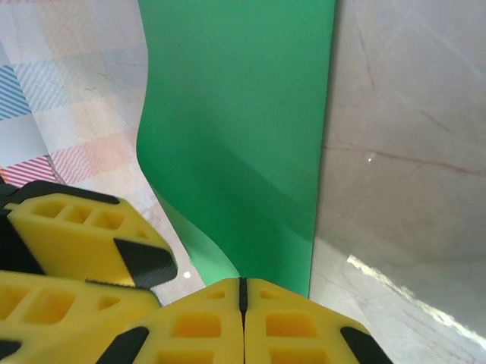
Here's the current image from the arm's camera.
my fingertips and the green sheet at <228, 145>: how far apart?
=> 5.5 cm
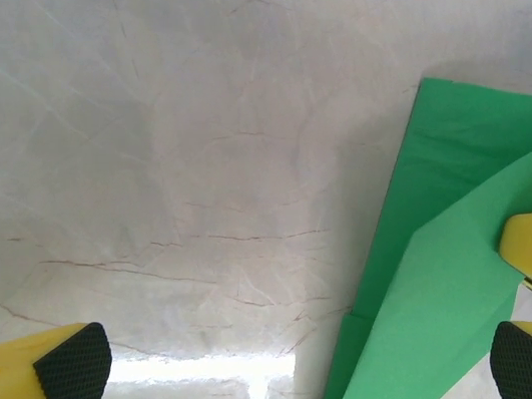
my fingertips and the green paper at <469, 130>: how far apart?
=> 11.6 cm
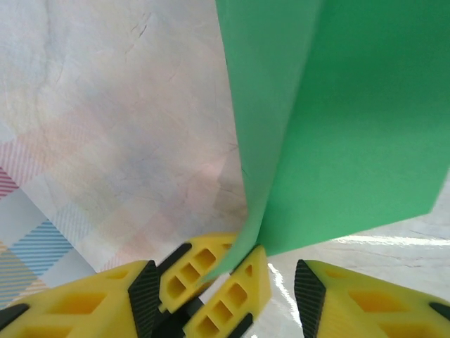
my fingertips and the green paper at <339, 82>: how far apart?
=> 8.4 cm
